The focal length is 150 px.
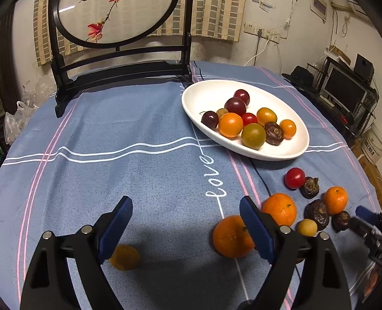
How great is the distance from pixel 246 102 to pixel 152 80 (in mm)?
263

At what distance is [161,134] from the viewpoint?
0.767 feet

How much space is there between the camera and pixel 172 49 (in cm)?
31.4

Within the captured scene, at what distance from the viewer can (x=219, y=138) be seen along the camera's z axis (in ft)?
0.622

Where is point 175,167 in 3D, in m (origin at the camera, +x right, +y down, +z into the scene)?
(-0.019, 0.016, 0.194)

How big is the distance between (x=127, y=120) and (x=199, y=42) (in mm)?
933

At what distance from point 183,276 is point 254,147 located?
0.184 m

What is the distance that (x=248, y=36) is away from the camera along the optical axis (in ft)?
2.697

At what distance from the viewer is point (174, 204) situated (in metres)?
0.161

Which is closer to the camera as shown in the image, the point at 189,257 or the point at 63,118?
the point at 189,257

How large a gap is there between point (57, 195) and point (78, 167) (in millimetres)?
52

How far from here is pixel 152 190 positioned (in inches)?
6.71

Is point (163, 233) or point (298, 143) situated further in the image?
point (298, 143)

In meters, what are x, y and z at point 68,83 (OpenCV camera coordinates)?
(-0.322, -0.195, 0.279)

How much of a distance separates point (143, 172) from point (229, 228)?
120 mm

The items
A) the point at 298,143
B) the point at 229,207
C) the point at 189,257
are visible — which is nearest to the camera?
the point at 189,257

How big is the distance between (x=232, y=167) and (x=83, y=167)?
0.206 metres

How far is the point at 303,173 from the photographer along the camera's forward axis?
0.574ft

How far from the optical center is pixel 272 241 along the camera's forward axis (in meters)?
0.062

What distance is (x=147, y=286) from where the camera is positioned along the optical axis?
99 millimetres

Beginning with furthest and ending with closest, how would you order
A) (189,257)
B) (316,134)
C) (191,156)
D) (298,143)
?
(316,134) > (298,143) > (191,156) > (189,257)

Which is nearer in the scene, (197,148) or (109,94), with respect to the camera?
(197,148)

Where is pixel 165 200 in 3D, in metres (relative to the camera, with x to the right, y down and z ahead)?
(-0.027, 0.050, 0.164)
